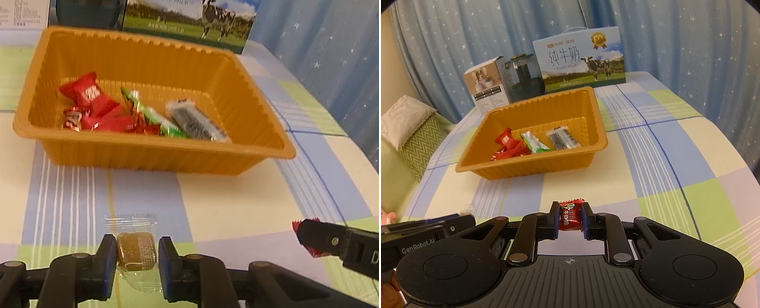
Q1. Looking at this photo, what's the depth of point x=33, y=188? (Unit: cm) Roughly is fine. Return JSON.
A1. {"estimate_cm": 25}

Q2. Depth of point x=162, y=72 from the viewer? (Unit: cm) Roughly is fine. Return JSON.
A2. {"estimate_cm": 43}

Q3. Distance from camera: which is greater, point x=201, y=179 or point x=166, y=93? Return JSON.
A3. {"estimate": "point x=166, y=93"}

Q4. Say which is nearer to the lens: point x=257, y=172 or point x=31, y=164. Return JSON.
A4. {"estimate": "point x=31, y=164"}

